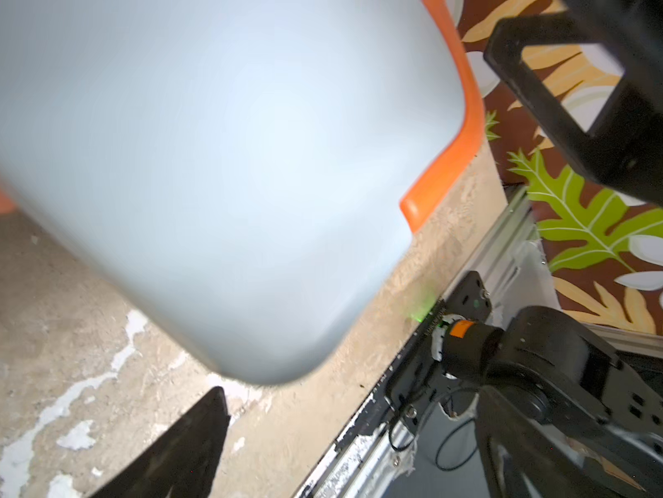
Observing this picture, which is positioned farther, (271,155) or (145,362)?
(145,362)

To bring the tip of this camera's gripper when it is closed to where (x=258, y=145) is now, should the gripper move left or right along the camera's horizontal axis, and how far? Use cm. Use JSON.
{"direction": "left", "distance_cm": 2.3}

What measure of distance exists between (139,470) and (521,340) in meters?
0.266

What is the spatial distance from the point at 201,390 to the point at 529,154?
0.530m

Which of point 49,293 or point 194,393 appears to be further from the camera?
point 194,393

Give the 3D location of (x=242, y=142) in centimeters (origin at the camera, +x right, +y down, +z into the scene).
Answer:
(-1.8, -2.1, 5.9)

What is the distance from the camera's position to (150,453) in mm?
70

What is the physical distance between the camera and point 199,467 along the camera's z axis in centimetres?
8.3

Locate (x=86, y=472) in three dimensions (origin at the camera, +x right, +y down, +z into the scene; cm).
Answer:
(-14.4, 12.4, 17.7)

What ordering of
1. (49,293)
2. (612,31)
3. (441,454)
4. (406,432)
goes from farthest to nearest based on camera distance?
1. (441,454)
2. (406,432)
3. (49,293)
4. (612,31)

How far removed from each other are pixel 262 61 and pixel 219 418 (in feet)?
0.312

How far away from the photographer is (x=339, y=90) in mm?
69

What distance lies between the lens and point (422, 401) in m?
0.309

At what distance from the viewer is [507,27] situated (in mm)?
109

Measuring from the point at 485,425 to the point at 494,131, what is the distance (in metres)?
0.497

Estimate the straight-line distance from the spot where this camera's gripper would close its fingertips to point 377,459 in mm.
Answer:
248

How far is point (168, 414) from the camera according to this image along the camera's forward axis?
7.78 inches

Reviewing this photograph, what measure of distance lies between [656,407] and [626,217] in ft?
0.979

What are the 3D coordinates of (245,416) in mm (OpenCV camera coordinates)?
(-66, 121, 223)

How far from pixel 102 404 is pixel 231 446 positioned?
90mm

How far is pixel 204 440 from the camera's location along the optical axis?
3.24 inches

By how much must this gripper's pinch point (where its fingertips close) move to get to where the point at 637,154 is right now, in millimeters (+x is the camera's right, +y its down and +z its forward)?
(124, -87, 13)

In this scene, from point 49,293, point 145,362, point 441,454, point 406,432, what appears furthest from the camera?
point 441,454

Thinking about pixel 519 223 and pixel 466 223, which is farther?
pixel 519 223

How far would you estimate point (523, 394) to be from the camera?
0.715 feet

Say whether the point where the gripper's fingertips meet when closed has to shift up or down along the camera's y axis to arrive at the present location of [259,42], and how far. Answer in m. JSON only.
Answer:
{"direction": "up", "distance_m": 0.091}

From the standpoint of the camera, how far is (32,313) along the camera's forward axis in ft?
0.545
